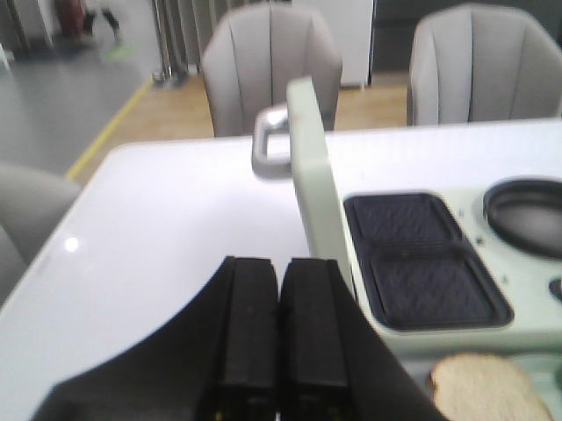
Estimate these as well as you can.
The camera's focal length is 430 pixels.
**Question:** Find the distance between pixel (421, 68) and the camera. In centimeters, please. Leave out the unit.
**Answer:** 121.6

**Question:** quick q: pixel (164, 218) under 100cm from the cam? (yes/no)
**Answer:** Yes

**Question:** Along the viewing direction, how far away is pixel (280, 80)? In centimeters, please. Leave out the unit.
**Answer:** 158.2

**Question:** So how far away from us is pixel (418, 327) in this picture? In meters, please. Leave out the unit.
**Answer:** 0.423

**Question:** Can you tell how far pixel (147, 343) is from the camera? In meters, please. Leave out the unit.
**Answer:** 0.076

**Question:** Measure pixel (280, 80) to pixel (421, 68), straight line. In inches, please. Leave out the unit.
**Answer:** 21.4

